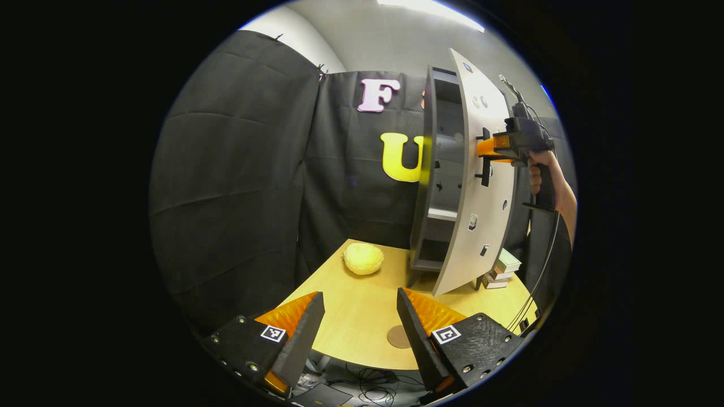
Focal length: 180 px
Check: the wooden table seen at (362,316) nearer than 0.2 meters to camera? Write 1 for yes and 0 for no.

0

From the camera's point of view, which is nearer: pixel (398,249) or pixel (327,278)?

Between pixel (398,249) and pixel (327,278), the lens is nearest to pixel (327,278).

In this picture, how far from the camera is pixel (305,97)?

The photo places pixel (305,97) at a depth of 1.078 meters.

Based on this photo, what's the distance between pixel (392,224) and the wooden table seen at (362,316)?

In the real scene, pixel (392,224) and the wooden table seen at (362,316) are separated by 0.705 meters, point to point.

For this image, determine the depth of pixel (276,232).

The camera is separated from pixel (276,232) by 1.131 meters.

